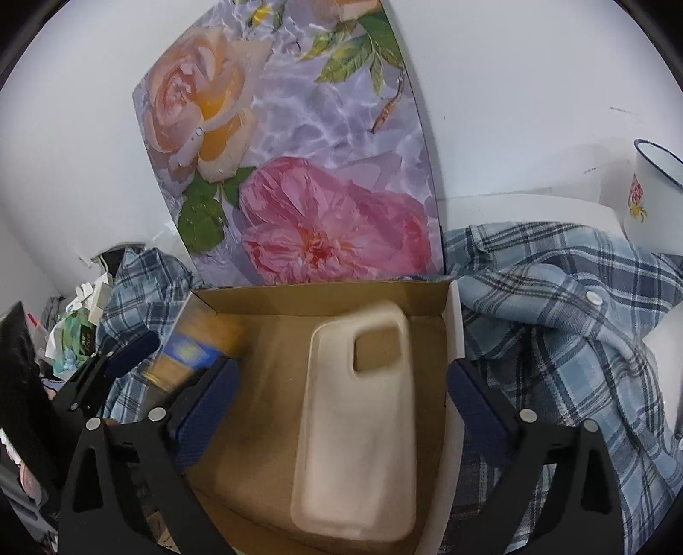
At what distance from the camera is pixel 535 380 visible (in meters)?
0.11

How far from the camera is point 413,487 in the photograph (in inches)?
4.44

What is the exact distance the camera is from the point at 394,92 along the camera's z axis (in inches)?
5.14

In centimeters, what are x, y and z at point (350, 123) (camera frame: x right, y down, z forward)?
(0.7, -10.9, 15.3)

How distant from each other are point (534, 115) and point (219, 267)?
0.39 metres

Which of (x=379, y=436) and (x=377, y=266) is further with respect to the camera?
(x=377, y=266)

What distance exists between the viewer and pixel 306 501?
0.12 meters

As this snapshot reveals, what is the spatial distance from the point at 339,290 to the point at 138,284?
339 mm

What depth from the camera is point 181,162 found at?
219 millimetres

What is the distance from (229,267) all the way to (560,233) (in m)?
0.33

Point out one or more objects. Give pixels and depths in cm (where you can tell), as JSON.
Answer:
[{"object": "white wall", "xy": [534, 85]}, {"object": "floral board", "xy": [290, 158], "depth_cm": 18.3}]

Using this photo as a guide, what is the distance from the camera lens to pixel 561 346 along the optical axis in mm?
100

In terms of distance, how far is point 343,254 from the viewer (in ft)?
0.72

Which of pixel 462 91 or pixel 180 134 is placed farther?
pixel 180 134

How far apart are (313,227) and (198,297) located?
13.9 centimetres

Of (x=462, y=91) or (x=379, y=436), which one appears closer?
(x=379, y=436)

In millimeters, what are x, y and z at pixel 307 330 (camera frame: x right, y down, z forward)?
(-26, 36, 207)

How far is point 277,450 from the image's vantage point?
15.4 centimetres
